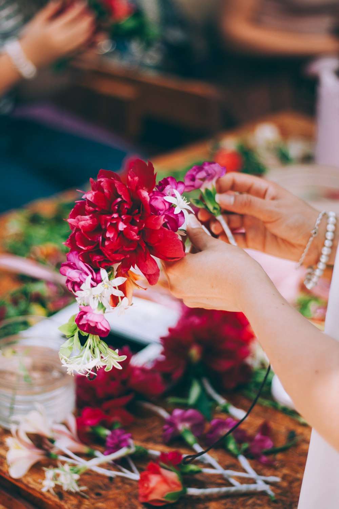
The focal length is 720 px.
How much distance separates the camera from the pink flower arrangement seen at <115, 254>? approximately 66.7 centimeters
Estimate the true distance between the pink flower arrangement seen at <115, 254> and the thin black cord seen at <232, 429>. approximately 22.3 centimeters
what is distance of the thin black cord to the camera approximately 73.7 centimeters
